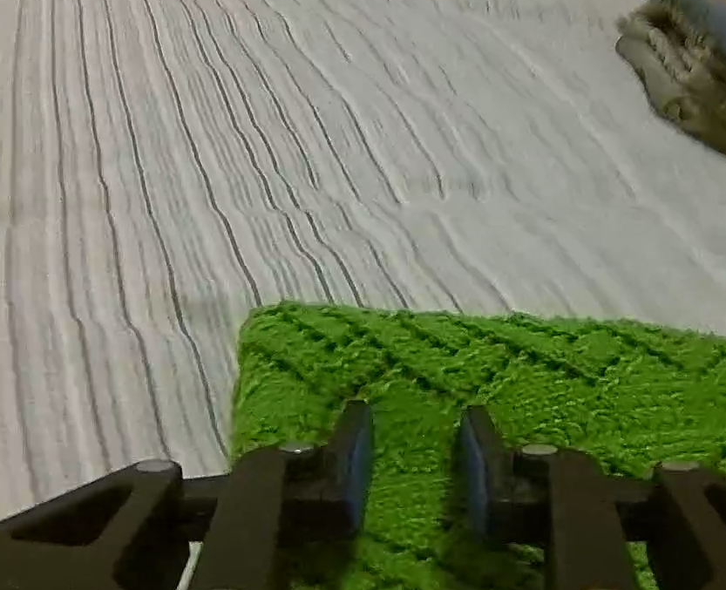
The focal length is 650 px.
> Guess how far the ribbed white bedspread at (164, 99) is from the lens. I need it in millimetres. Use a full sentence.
From where the picture was taken, the ribbed white bedspread at (164, 99) is about 321 millimetres away.
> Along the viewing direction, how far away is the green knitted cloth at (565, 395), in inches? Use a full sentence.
The green knitted cloth at (565, 395) appears at a camera distance of 6.0 inches.
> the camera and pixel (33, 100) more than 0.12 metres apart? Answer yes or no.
yes
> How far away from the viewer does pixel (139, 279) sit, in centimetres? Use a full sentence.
Seen from the camera, pixel (139, 279) lies at a depth of 22.7 centimetres.
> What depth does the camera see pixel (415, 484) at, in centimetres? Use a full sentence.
From the lens, pixel (415, 484) is about 13.7 centimetres away.
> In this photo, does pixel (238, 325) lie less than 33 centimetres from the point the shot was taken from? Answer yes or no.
yes
